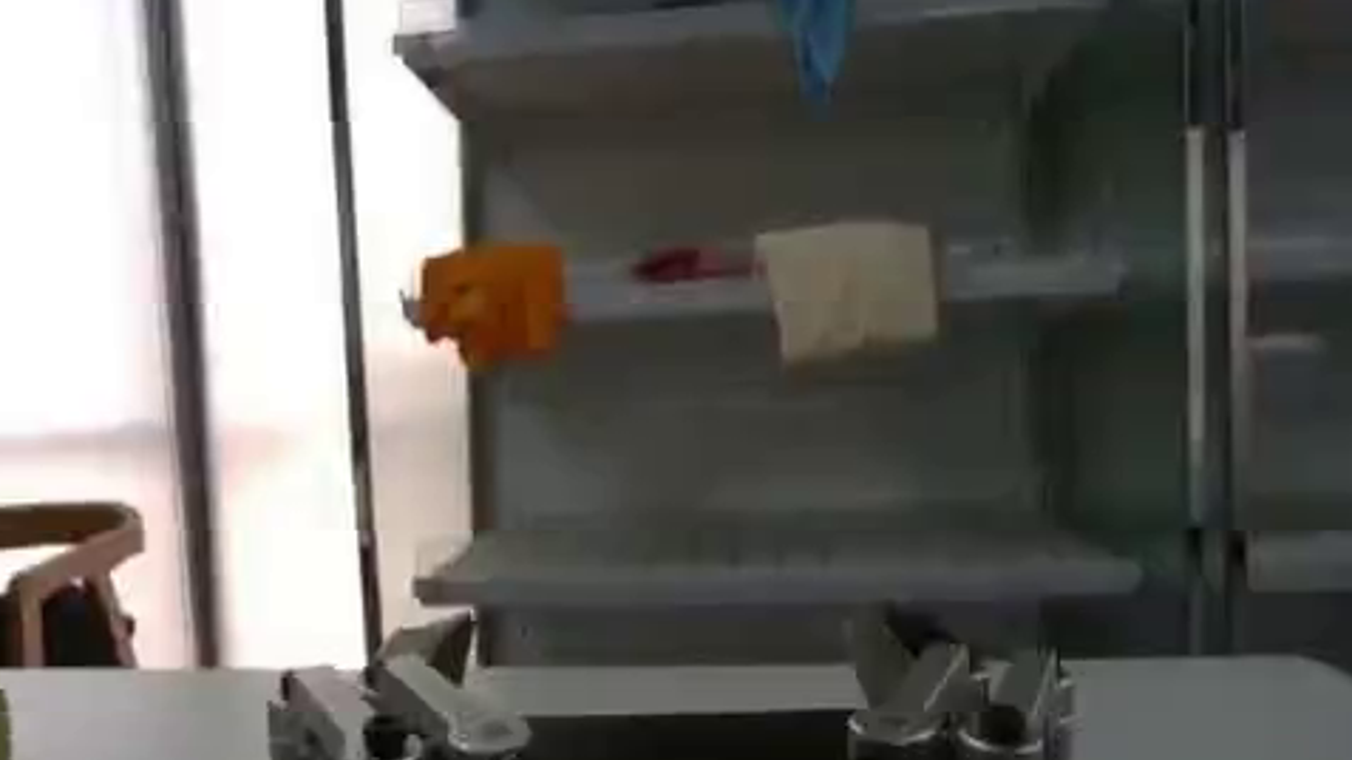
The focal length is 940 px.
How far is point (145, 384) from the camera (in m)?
1.941
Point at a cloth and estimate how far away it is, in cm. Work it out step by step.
Location: (851, 270)
Endpoints: (772, 300), (937, 272)
Apparent size = √((937 - 772)² + (300 - 272)²) = 167 px
Real size ≈ 19.8 cm
Depth = focal length · real size / apparent size = 940 · 19.8 / 167 = 111.4 cm
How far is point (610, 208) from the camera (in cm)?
155.5
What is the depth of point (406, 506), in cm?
182.7
